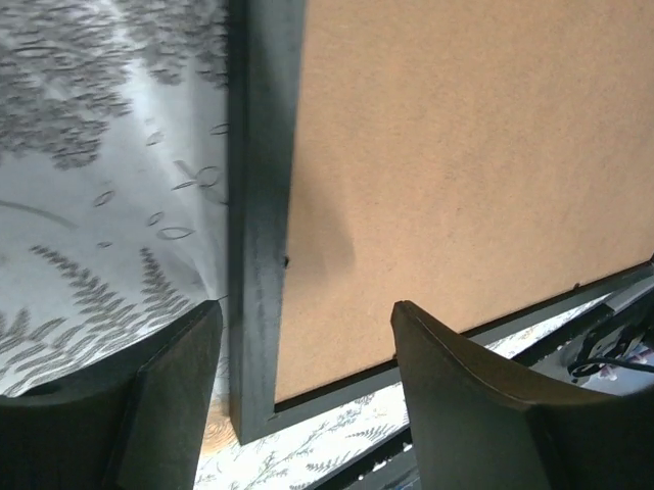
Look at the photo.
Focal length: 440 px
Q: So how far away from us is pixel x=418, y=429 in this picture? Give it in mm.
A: 118 mm
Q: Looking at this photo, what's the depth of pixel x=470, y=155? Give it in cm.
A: 16.7 cm
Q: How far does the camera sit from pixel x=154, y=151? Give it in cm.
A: 11.8 cm
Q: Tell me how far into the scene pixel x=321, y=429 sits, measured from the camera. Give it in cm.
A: 24.9 cm
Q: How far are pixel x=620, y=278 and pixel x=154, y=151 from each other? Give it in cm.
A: 33.6 cm
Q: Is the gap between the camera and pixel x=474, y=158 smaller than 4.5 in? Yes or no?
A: No
